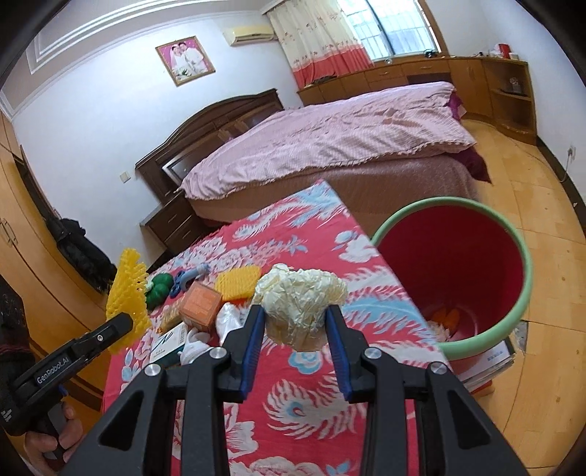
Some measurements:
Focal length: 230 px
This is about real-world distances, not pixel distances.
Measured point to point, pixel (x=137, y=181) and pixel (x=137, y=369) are 2.0 m apart.
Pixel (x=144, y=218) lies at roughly 1.8 m from the camera.
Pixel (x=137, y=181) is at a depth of 1.7 m.
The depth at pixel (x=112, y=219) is 1.5 m.
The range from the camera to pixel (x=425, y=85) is 1.2 m.
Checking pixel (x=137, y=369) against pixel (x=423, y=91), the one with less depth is pixel (x=137, y=369).
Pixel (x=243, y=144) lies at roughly 1.8 m from the camera.
